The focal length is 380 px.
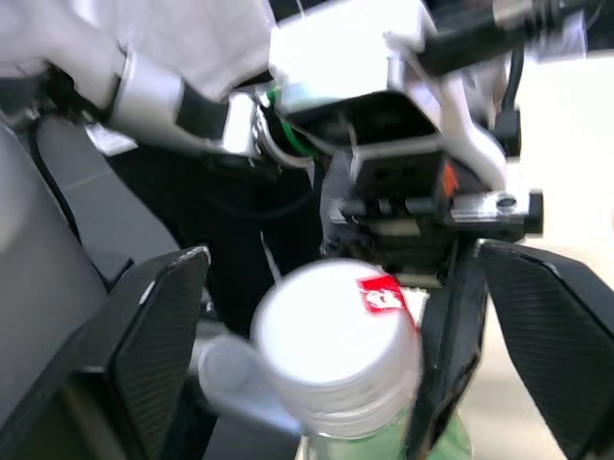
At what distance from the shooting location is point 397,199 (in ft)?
0.42

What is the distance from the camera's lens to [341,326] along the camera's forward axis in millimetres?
84

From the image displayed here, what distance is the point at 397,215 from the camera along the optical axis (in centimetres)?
13.0

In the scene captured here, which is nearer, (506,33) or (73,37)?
(506,33)

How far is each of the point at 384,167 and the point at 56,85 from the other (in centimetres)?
23.3

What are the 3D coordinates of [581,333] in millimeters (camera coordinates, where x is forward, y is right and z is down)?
(65, 47, 18)

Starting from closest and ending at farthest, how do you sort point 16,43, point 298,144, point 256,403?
point 16,43
point 298,144
point 256,403

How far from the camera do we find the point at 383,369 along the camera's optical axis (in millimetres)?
78

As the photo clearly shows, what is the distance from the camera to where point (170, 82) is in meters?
0.29

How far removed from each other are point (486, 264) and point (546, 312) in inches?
0.97

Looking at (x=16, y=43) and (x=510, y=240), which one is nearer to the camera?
(x=510, y=240)

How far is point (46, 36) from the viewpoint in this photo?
224mm

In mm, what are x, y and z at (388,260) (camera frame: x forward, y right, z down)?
(151, 32, 12)

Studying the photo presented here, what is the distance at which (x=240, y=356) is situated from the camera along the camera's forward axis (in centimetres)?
44.8

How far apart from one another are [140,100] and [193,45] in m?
0.23

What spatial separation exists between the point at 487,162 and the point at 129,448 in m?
0.13

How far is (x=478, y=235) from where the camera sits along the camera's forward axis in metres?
0.13

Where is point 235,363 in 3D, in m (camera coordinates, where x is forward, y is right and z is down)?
(0.442, -0.083, 0.155)

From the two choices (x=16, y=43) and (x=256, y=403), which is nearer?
(x=16, y=43)

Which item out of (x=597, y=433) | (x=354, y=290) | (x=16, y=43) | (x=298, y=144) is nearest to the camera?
(x=597, y=433)

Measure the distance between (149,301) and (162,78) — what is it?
0.26 metres

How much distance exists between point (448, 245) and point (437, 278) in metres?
0.01

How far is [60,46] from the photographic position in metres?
0.23
